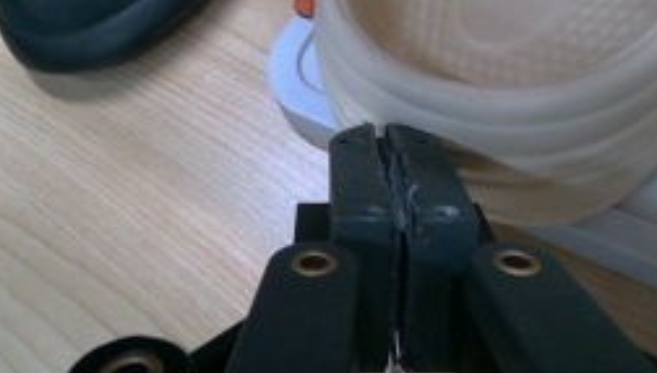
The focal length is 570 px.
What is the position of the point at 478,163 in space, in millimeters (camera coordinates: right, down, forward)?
(23, -4, 85)

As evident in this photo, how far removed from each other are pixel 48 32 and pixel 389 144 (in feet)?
0.498

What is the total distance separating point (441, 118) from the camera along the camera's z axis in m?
0.096

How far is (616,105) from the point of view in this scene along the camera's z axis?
0.090 meters

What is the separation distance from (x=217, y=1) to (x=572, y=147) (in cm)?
14.8

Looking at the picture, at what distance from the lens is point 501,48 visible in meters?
0.114

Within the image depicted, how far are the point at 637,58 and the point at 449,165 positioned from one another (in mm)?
34

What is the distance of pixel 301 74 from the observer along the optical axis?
0.166 m

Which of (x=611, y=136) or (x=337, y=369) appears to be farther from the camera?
(x=611, y=136)

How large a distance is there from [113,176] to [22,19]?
2.82 inches

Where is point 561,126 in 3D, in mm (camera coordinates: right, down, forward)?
(38, -10, 92)

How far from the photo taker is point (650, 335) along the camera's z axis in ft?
0.411

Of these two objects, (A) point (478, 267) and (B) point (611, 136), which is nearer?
(A) point (478, 267)

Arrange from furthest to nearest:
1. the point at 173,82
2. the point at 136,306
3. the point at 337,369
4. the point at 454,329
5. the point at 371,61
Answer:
the point at 173,82 > the point at 136,306 > the point at 371,61 > the point at 454,329 > the point at 337,369

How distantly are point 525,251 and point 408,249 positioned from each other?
0.050ft

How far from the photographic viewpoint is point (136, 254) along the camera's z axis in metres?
0.167

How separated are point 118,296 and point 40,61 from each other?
0.294 ft

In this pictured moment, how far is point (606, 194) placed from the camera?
0.116 m

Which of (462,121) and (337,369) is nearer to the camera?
(337,369)

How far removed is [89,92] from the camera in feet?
0.657

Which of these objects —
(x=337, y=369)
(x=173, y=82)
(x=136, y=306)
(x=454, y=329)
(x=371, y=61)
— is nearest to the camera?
(x=337, y=369)

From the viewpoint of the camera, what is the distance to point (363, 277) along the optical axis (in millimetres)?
80

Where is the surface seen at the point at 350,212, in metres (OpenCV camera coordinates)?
(0.003, 0.003, 0.079)
